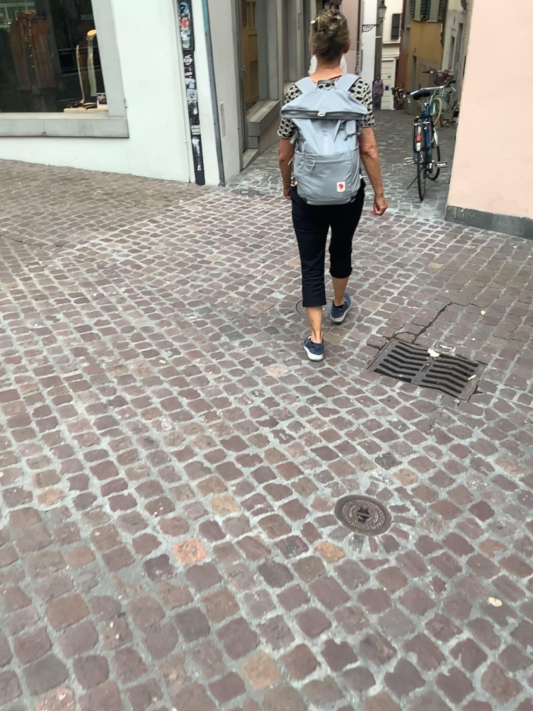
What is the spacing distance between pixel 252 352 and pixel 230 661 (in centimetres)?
173

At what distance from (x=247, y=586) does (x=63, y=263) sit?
292 cm

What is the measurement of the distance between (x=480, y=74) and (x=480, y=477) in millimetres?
3282

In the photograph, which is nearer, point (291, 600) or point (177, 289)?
point (291, 600)

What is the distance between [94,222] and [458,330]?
3029 millimetres

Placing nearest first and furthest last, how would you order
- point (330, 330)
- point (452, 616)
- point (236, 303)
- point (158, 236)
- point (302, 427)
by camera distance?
point (452, 616)
point (302, 427)
point (330, 330)
point (236, 303)
point (158, 236)

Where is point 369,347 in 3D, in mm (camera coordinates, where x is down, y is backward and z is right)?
(-3, -3236, 570)

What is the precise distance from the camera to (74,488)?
2127 millimetres

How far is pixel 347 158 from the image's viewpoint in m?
2.61

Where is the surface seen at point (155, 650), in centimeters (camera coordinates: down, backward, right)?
(82, -160, -30)

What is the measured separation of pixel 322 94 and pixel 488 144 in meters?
2.39

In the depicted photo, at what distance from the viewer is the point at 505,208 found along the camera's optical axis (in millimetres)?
4555

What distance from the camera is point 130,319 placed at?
3.39 m

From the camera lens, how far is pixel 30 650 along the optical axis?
1582 millimetres

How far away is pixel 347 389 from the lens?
2.86m

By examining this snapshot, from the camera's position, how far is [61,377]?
2791 mm

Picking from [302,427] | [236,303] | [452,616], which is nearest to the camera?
[452,616]

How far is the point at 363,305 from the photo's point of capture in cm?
366

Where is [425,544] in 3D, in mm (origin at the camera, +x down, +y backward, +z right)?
(670, -2012, 543)

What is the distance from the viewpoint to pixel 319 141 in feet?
8.37

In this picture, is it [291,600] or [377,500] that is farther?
[377,500]

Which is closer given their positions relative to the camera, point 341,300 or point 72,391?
point 72,391

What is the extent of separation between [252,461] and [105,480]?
0.57 m
